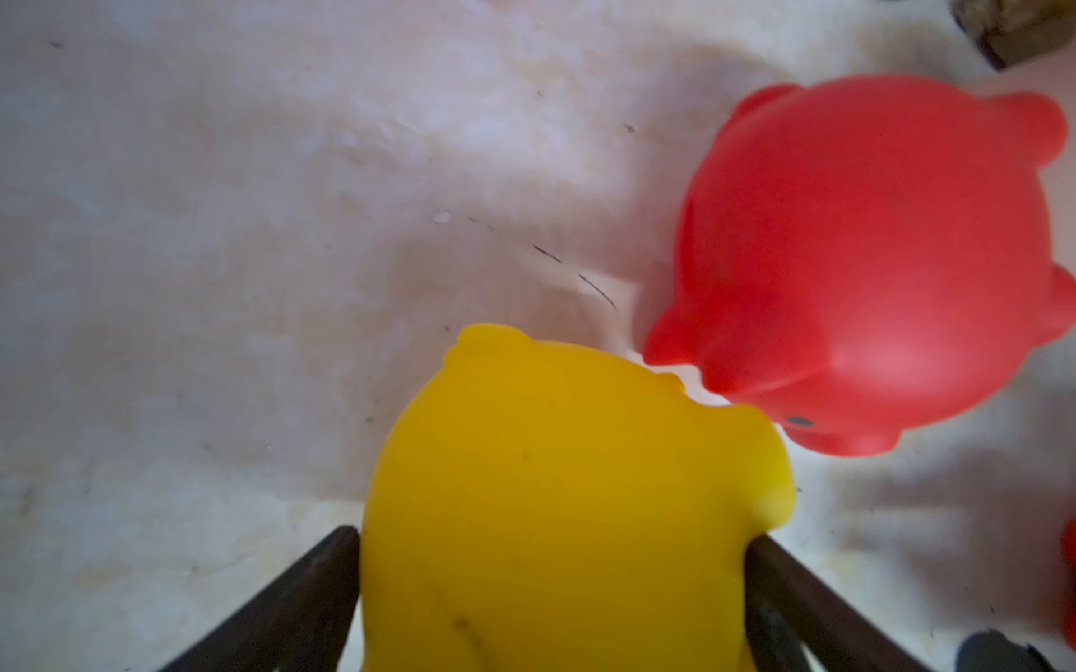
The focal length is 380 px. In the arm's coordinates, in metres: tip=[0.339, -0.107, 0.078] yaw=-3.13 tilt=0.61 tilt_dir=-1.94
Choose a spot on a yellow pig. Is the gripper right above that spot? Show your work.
Yellow pig: at (573, 500)
Where the gripper would land: (542, 546)
Error right in the picture ≈ -0.001 m
Error up in the picture ≈ 0.019 m
Picture right, in the arm's axes = (cos(yaw), sin(yaw)) = (cos(-3.13), sin(-3.13)) = (-1.000, -0.012)
Picture up, in the arm's axes = (-sin(yaw), cos(yaw)) = (0.012, -1.000)
Move = error right * picture right + error up * picture up = -0.001 * (-1.000, -0.012) + 0.019 * (0.012, -1.000) = (0.001, -0.019) m
New position = tip + move = (0.339, -0.107) + (0.001, -0.019) = (0.340, -0.126) m
Distance to move = sqrt(0.001^2 + (-0.019)^2) = 0.019 m
Lined up (within 0.02 m)? 0.019 < 0.02, so yes
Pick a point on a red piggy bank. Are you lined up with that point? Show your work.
Red piggy bank: at (872, 285)
Where the gripper would land: (542, 546)
Error right in the picture ≈ 0.083 m
Error up in the picture ≈ 0.062 m
Picture right, in the arm's axes = (cos(yaw), sin(yaw)) = (cos(-3.13), sin(-3.13)) = (-1.000, -0.012)
Picture up, in the arm's axes = (-sin(yaw), cos(yaw)) = (0.012, -1.000)
Move = error right * picture right + error up * picture up = 0.083 * (-1.000, -0.012) + 0.062 * (0.012, -1.000) = (-0.082, -0.063) m
New position = tip + move = (0.339, -0.107) + (-0.082, -0.063) = (0.257, -0.170) m
Distance to move = sqrt((-0.082)^2 + (-0.063)^2) = 0.103 m
Lined up (within 0.02 m)? 0.103 >= 0.02, so no
